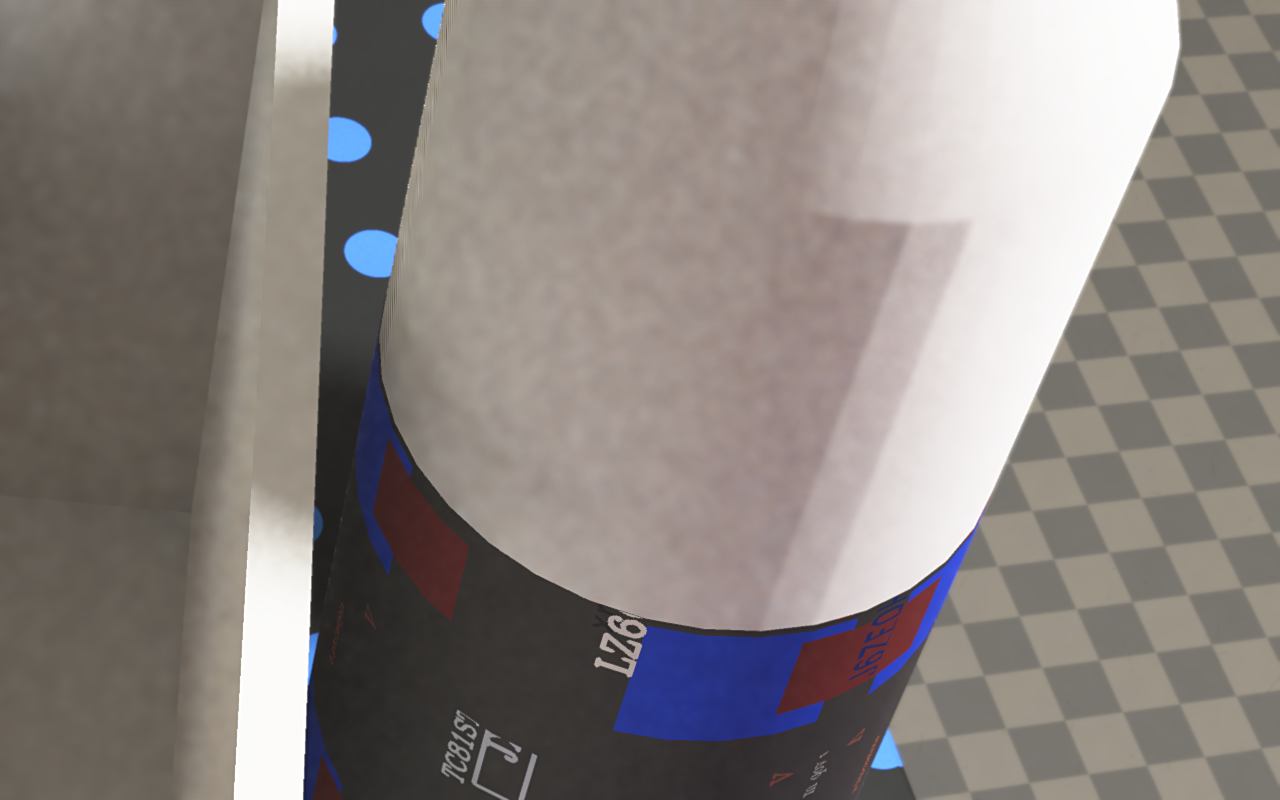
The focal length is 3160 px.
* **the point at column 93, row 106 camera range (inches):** 20.3
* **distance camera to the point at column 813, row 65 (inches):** 13.6
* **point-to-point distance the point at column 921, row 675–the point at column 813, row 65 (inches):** 48.8
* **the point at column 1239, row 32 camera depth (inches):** 76.4
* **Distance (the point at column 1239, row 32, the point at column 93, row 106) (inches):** 59.3
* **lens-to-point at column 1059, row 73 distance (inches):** 14.0
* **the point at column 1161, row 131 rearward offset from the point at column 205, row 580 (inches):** 53.7
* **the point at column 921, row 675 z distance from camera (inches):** 61.7
